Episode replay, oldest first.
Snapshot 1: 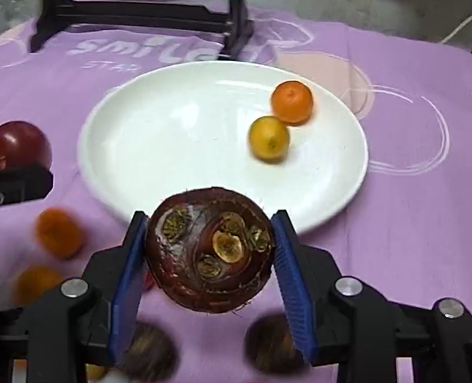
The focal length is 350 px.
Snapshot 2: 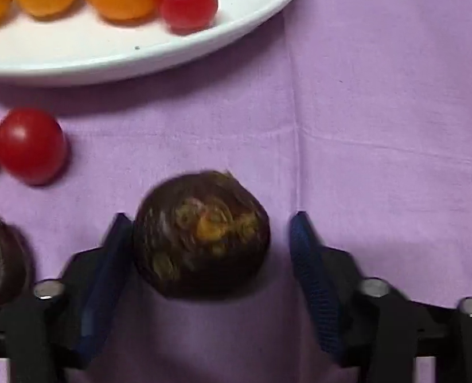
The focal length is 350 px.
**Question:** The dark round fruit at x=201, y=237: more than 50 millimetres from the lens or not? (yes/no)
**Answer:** Yes.

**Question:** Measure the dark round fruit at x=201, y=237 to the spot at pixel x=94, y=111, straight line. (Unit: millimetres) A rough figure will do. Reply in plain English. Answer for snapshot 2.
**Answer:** About 83 millimetres apart.

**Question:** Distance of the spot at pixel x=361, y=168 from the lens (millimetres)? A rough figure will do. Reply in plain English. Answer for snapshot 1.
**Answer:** 274 millimetres, roughly.

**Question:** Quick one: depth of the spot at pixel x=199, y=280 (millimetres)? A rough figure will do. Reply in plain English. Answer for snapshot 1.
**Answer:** The depth is 103 millimetres.

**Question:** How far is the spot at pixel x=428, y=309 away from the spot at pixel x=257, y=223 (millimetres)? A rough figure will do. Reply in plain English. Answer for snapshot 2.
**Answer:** My estimate is 59 millimetres.

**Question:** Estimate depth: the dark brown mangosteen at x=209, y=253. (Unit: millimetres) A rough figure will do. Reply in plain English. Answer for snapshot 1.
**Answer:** 106 millimetres or so.

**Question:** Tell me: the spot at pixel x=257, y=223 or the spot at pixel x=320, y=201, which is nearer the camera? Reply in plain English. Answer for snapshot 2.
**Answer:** Looks like the spot at pixel x=257, y=223.

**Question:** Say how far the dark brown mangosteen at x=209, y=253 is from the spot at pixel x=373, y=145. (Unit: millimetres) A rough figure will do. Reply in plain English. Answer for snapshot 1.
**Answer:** roughly 275 millimetres

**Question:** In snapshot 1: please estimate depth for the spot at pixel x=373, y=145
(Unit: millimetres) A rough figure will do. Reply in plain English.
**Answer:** Approximately 332 millimetres.

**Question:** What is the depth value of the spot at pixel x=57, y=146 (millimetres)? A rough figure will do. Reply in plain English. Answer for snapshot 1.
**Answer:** The camera is 321 millimetres from the spot at pixel x=57, y=146.

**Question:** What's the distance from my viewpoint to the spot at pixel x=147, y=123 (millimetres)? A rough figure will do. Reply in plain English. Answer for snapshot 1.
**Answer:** About 350 millimetres.

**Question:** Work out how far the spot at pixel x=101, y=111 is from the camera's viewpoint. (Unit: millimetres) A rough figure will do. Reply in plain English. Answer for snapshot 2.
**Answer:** It's 147 millimetres away.

